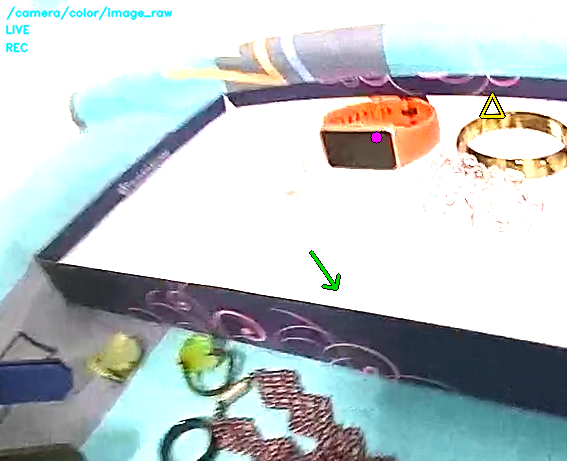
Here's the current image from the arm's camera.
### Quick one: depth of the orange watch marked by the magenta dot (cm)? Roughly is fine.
25

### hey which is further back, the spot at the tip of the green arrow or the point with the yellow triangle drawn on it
point with the yellow triangle drawn on it

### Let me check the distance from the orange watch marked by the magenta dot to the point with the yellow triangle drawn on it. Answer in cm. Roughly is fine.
7

